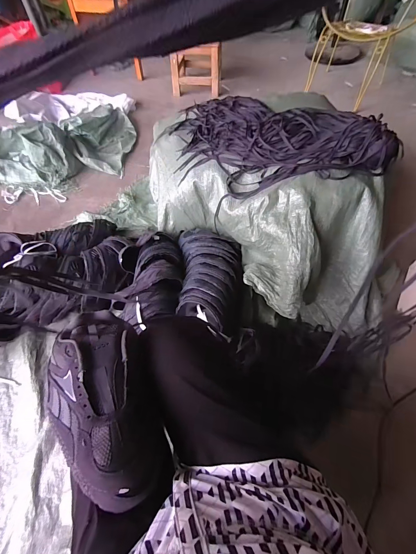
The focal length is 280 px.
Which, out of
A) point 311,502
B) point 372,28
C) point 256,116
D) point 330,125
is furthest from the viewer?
point 372,28

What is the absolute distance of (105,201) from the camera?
1288 millimetres

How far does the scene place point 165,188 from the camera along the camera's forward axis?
3.162 feet

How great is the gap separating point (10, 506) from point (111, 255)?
26.04 inches

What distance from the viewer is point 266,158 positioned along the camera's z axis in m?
0.82

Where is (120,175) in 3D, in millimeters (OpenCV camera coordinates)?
(-421, -486, 1354)

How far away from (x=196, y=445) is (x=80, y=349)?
206 millimetres

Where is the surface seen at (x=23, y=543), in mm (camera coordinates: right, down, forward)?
(-398, 575, 610)

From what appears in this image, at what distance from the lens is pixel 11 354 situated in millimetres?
845

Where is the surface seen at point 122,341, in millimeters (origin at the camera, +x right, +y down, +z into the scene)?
(-121, 91, 401)

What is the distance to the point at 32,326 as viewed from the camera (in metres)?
0.84

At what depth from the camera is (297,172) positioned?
0.78 meters

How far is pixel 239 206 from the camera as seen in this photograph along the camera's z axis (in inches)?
32.38

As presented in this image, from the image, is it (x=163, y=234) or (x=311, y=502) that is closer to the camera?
(x=311, y=502)

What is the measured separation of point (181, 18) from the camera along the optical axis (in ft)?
0.34

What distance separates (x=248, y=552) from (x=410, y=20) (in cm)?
238.5

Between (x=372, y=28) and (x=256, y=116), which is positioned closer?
(x=256, y=116)

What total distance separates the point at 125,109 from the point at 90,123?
0.30 meters

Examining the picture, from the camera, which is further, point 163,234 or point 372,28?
point 372,28

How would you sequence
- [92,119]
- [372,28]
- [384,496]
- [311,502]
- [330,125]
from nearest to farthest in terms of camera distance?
1. [311,502]
2. [384,496]
3. [330,125]
4. [92,119]
5. [372,28]

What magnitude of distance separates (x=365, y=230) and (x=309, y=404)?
50.0 centimetres

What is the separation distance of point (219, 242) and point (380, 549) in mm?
833

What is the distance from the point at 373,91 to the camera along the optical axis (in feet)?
5.91
